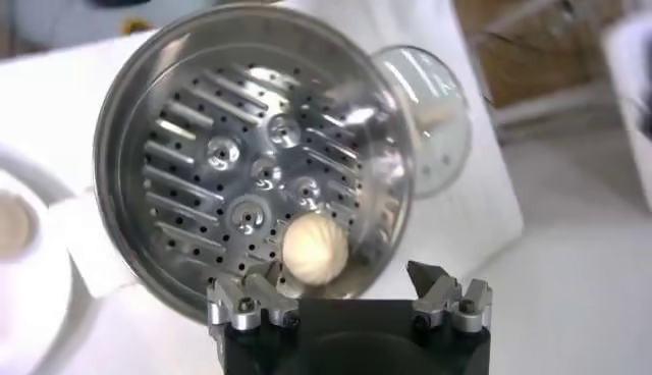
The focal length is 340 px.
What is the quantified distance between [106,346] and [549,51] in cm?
222.9

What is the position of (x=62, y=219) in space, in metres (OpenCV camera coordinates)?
(-0.209, 0.022, 0.262)

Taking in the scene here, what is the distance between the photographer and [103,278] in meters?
0.27

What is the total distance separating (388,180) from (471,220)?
0.38m

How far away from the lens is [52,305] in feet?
1.28

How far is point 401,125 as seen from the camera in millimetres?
374

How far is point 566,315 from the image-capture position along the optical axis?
498mm

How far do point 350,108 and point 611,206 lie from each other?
0.69 metres

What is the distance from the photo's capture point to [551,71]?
5.928ft

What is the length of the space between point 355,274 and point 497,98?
5.468 ft

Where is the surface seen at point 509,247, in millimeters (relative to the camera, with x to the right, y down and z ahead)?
(397, 123, 741)

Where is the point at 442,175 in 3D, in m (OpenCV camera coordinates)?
(0.222, -0.031, 0.665)

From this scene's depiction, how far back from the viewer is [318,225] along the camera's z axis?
0.37 meters

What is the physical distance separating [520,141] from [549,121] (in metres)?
0.23

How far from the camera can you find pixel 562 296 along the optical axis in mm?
539

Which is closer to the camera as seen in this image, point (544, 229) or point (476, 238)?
point (476, 238)

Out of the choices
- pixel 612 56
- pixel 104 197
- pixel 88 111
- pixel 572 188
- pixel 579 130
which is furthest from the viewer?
pixel 579 130

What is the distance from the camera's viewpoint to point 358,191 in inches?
16.61

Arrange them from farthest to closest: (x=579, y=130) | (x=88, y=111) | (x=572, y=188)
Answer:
1. (x=579, y=130)
2. (x=572, y=188)
3. (x=88, y=111)

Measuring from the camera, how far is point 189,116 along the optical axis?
13.57 inches

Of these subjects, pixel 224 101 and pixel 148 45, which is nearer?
pixel 148 45

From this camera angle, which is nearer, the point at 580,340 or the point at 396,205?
the point at 396,205

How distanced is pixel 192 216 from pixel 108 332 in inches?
9.00
